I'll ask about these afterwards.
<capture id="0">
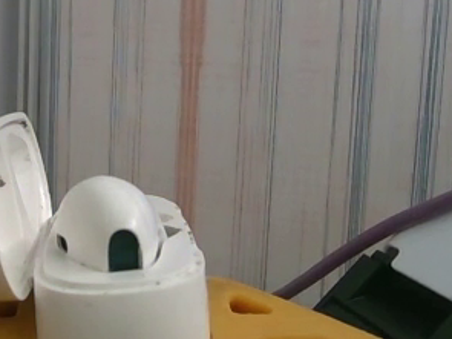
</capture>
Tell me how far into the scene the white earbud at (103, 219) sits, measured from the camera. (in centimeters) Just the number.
7.1
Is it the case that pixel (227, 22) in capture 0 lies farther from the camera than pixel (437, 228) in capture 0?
Yes
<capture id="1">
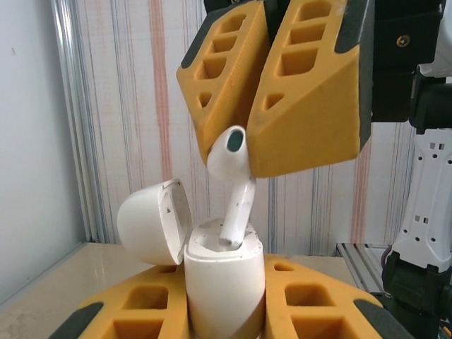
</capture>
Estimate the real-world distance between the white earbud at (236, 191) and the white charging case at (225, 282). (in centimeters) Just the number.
2.4
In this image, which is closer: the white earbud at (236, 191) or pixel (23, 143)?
white earbud at (236, 191)
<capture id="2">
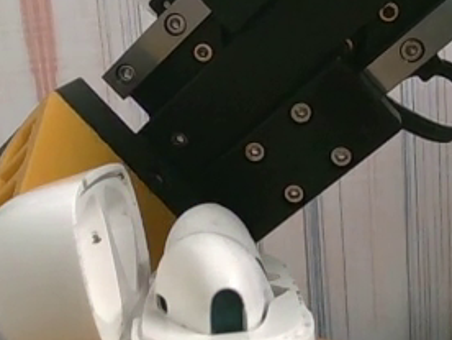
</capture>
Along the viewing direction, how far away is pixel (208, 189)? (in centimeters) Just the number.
16.5
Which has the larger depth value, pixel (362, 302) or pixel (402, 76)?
pixel (362, 302)
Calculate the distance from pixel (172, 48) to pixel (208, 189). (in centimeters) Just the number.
3.7
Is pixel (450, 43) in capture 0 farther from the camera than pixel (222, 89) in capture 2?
Yes
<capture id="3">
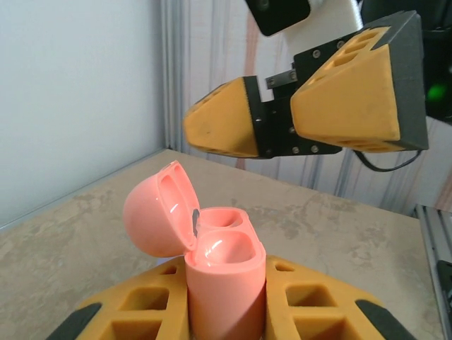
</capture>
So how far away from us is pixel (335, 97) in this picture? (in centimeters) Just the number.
10.0
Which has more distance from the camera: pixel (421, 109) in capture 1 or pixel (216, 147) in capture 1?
pixel (421, 109) in capture 1
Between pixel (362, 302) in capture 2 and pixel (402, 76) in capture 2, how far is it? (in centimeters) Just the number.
65.5
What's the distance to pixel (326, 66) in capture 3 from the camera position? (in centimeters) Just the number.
11.2
